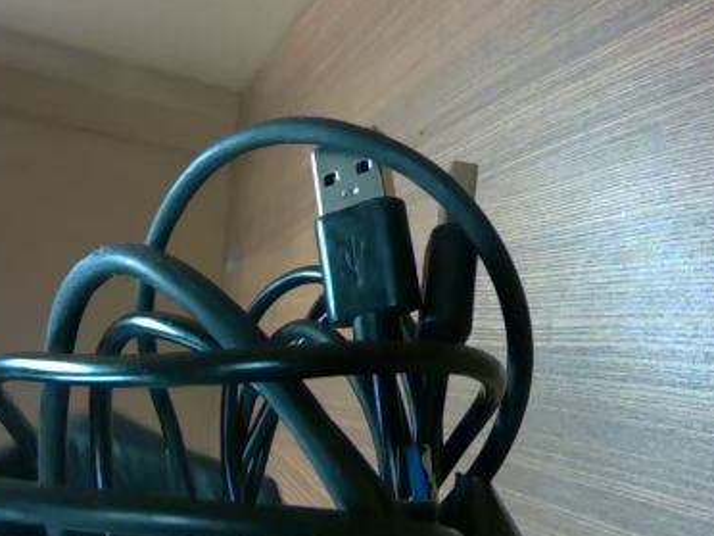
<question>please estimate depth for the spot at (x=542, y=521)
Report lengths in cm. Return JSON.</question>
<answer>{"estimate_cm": 30.6}</answer>
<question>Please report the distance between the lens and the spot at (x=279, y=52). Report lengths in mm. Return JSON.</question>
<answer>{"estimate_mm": 828}</answer>
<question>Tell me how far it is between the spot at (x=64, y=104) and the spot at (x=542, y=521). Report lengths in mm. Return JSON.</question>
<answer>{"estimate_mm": 852}</answer>
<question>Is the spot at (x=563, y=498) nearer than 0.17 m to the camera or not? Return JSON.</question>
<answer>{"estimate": false}</answer>
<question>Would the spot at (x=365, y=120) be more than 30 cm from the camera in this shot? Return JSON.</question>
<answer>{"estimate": true}</answer>
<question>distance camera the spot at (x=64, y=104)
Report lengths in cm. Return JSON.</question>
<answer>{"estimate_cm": 90.5}</answer>
